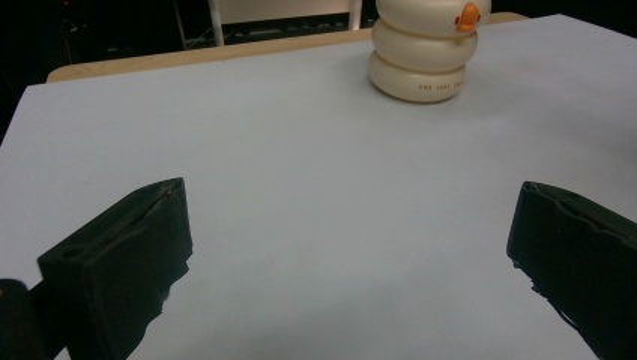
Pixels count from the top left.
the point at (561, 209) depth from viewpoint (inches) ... 3
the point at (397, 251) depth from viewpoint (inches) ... 8
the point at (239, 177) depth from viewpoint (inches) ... 9
